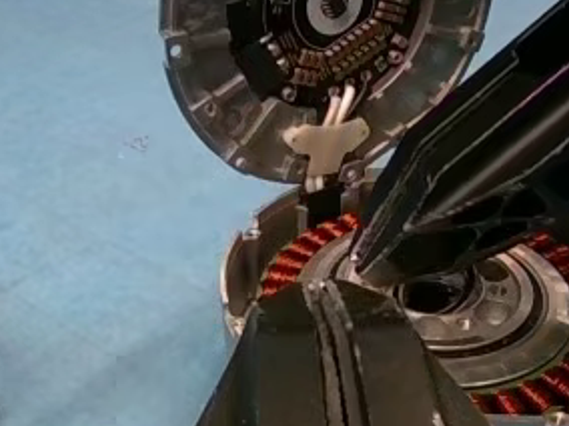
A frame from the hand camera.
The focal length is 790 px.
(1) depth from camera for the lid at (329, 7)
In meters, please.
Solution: About 0.180 m.
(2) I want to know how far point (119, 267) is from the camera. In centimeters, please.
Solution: About 25.5 cm.
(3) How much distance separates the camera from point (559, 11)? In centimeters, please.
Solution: About 14.4 cm.
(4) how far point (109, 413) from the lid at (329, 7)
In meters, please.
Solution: About 0.116 m.
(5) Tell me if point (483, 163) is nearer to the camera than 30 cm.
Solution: Yes.
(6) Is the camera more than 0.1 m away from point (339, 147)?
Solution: Yes.
